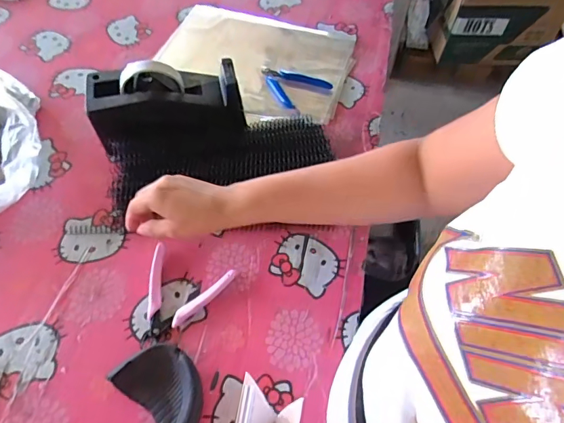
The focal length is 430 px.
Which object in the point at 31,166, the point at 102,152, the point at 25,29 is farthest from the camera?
the point at 25,29

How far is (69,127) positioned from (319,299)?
449 millimetres

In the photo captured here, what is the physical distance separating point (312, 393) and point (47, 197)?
0.423m

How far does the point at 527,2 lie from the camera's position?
5.202ft

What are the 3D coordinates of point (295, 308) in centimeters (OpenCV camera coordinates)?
(1.5, 11.3, 50.0)

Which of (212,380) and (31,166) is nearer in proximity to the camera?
(212,380)

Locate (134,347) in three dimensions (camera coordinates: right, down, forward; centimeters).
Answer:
(-16.2, 14.9, 47.1)

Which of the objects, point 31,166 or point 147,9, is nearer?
point 31,166

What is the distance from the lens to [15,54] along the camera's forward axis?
2.441 ft

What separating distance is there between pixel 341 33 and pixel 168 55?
0.309 m

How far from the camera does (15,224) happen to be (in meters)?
0.554

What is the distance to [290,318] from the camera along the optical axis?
49.4 cm

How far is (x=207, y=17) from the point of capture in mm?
783

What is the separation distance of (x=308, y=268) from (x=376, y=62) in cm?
40.6

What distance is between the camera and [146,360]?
43.9 cm

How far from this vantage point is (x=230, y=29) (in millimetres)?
763

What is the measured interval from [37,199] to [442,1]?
1.788 metres

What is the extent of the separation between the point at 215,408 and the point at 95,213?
290 mm

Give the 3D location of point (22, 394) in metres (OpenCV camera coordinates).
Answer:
(-0.268, 0.189, 0.443)

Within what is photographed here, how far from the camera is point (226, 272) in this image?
0.518 m

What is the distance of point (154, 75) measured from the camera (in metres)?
0.545

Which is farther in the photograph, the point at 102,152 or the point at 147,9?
the point at 147,9

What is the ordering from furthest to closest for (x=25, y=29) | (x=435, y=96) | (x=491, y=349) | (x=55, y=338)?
(x=435, y=96), (x=25, y=29), (x=55, y=338), (x=491, y=349)
